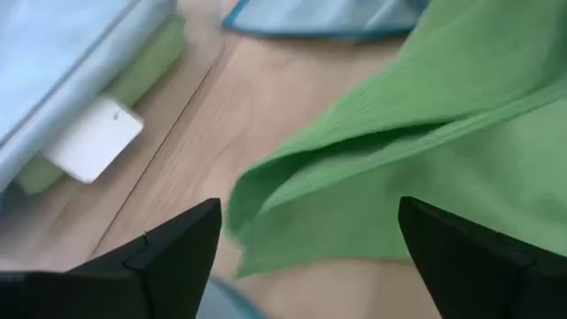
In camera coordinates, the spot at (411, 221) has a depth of 0.10 m.
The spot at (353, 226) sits 0.16 m from the camera.
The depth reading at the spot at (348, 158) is 0.11 m.
